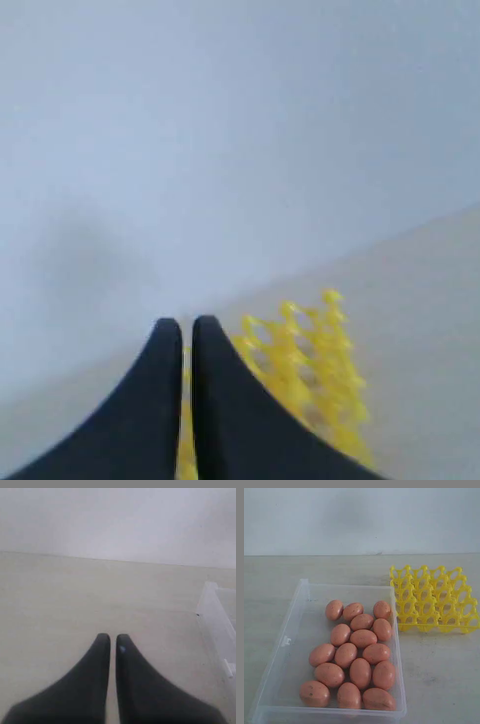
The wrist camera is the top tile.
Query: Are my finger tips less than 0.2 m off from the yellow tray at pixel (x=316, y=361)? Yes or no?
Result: no
